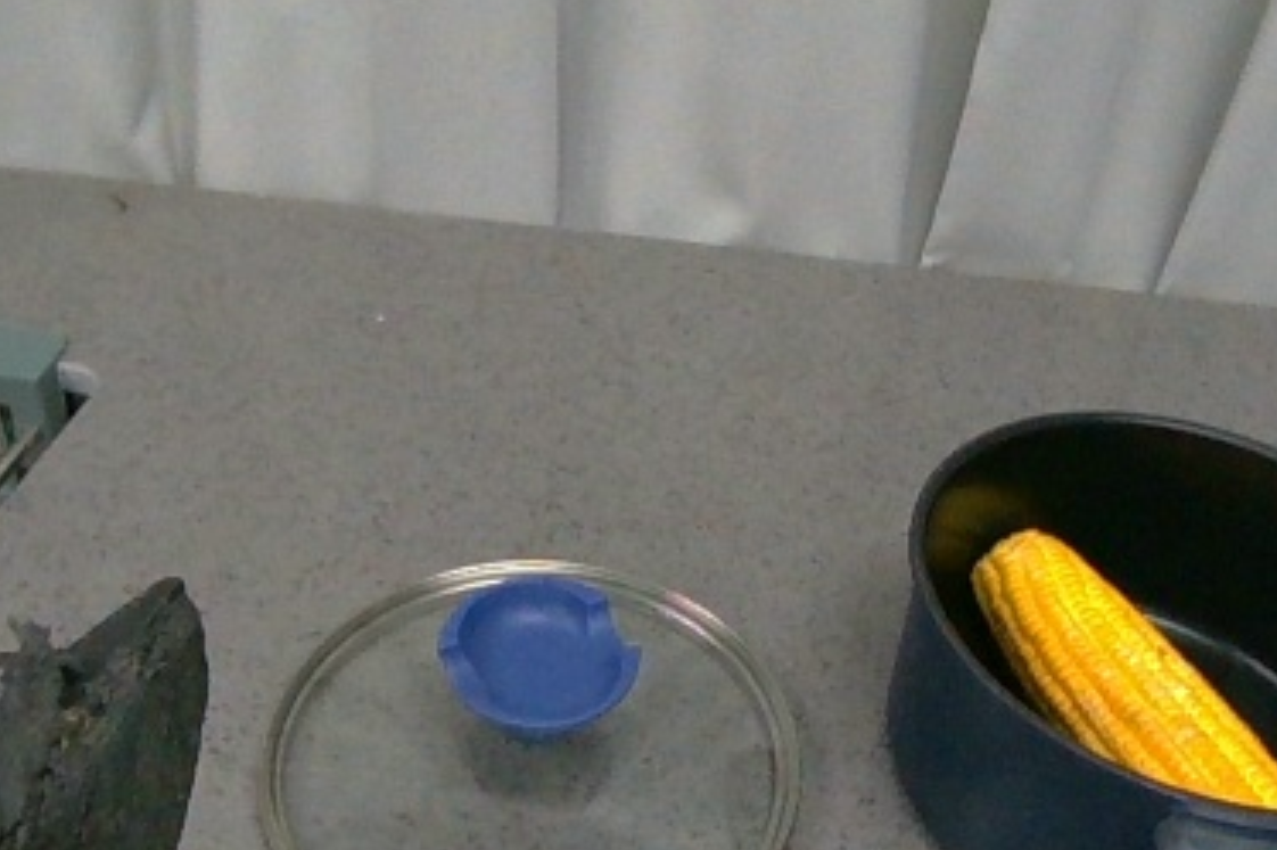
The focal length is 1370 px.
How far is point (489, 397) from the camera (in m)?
0.609
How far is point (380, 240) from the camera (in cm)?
72.1
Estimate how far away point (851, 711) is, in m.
0.465
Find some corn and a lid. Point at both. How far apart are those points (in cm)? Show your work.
Corn: pixel (1090, 653), depth ≈ 41.4 cm
Lid: pixel (527, 786), depth ≈ 42.9 cm
Difference across the image ≈ 17.8 cm
Depth difference = 42.9 - 41.4 = 1.5 cm
Distance = √(difference across the image² + depth difference²) = √(17.8² + 1.5²) = 17.9 cm
